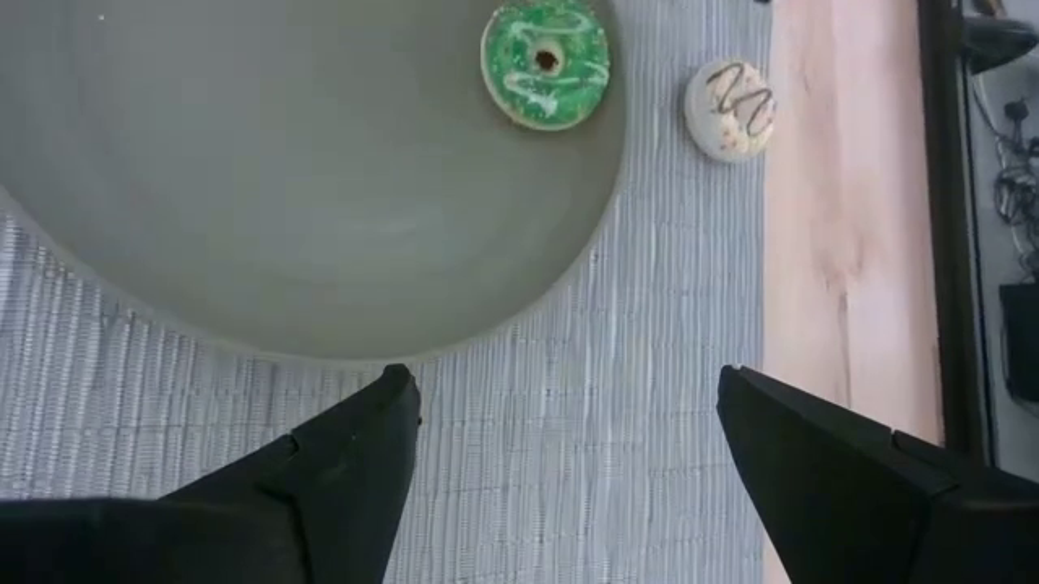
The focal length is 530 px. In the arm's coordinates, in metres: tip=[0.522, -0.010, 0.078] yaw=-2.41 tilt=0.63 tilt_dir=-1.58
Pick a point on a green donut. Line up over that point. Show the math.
Green donut: at (543, 46)
Spot straight below the gripper: (442, 367)
Error right in the image ≈ 0.026 m
Error up in the image ≈ 0.115 m
Image right, in the arm's axes = (cos(yaw), sin(yaw)) = (cos(-2.41), sin(-2.41)) = (-0.744, -0.668)
Image up, in the arm's axes = (-sin(yaw), cos(yaw)) = (0.668, -0.744)
Move = error right × image right + error up × image up = 0.026 × (-0.744, -0.668) + 0.115 × (0.668, -0.744) = (0.057, -0.103) m
Target = tip + move = (0.522, -0.010) + (0.057, -0.103) = (0.579, -0.113) m
Length of the move = √(0.057² + (-0.103)²) = 0.118 m
Lined up already (within 0.02 m)? 0.118 ≥ 0.02, so no
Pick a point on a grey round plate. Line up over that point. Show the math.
Grey round plate: at (268, 161)
Spot straight below the gripper: (442, 367)
Error right in the image ≈ -0.059 m
Error up in the image ≈ 0.064 m
Image right, in the arm's axes = (cos(yaw), sin(yaw)) = (cos(-2.41), sin(-2.41)) = (-0.744, -0.668)
Image up, in the arm's axes = (-sin(yaw), cos(yaw)) = (0.668, -0.744)
Move = error right × image right + error up × image up = -0.059 × (-0.744, -0.668) + 0.064 × (0.668, -0.744) = (0.087, -0.008) m
Target = tip + move = (0.522, -0.010) + (0.087, -0.008) = (0.609, -0.018) m
Length of the move = √(0.087² + (-0.008)²) = 0.087 m
Lined up already (within 0.02 m)? 0.087 ≥ 0.02, so no
